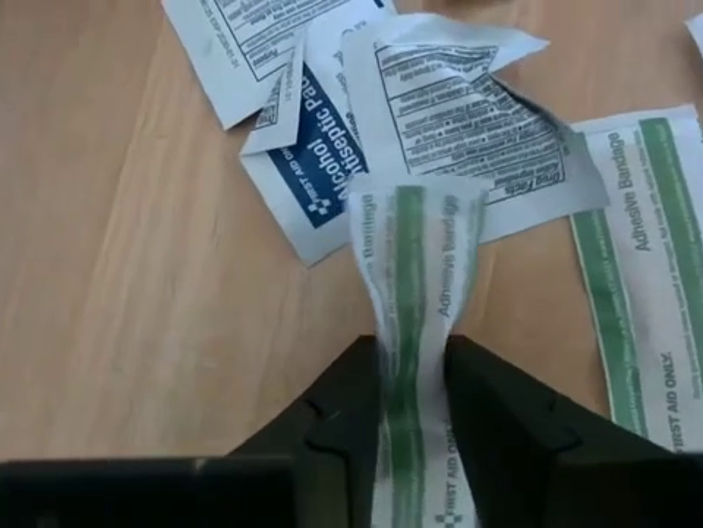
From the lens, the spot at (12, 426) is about 10cm away.
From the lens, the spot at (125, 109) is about 10cm away.
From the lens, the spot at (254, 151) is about 10cm away.
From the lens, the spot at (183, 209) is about 10cm away.
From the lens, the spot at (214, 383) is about 10cm away.
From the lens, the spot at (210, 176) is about 10cm away.
